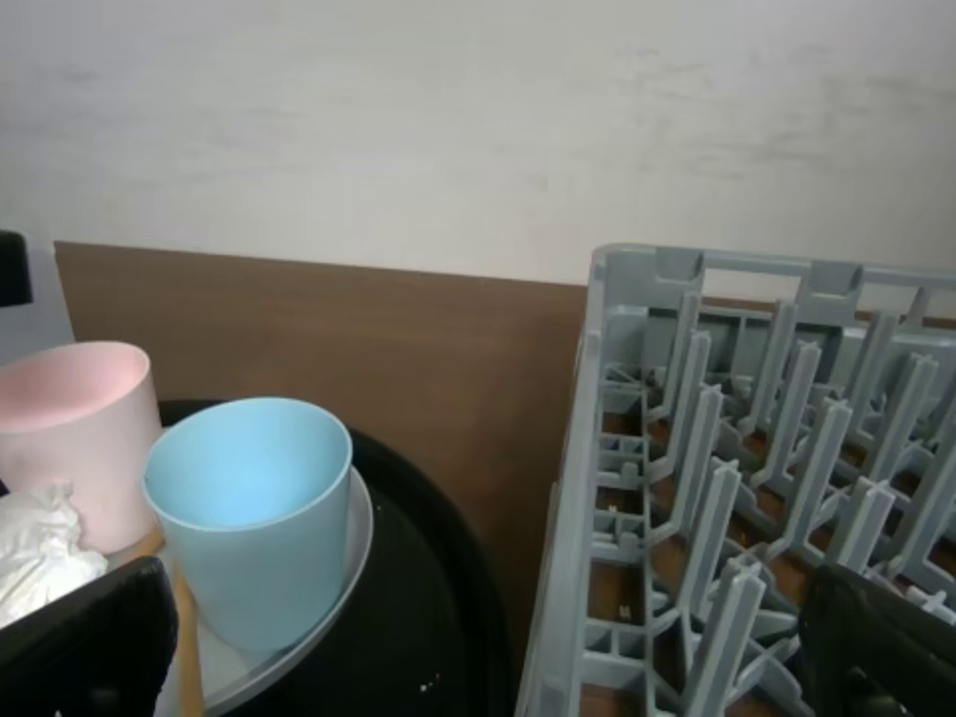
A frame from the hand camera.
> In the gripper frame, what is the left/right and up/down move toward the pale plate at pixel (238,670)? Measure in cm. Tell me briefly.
Approximately 10 centimetres to the left and 15 centimetres down.
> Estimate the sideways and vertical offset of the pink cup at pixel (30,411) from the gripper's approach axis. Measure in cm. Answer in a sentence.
In the tool frame, pointing the fingers straight at the pink cup at pixel (30,411) calls for a shift of 21 centimetres to the left and 8 centimetres down.
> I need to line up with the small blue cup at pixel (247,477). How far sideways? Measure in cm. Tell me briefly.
Approximately 10 centimetres to the left.
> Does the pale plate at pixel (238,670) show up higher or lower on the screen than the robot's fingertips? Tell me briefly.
The pale plate at pixel (238,670) is lower in the picture.
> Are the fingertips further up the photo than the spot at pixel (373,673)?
Yes.
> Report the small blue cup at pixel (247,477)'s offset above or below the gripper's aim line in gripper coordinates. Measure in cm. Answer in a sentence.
The gripper's vertical error to the small blue cup at pixel (247,477), expressed in its own frame, is 9 centimetres down.
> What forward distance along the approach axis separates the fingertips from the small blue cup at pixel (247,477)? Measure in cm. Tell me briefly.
Still 16 centimetres.
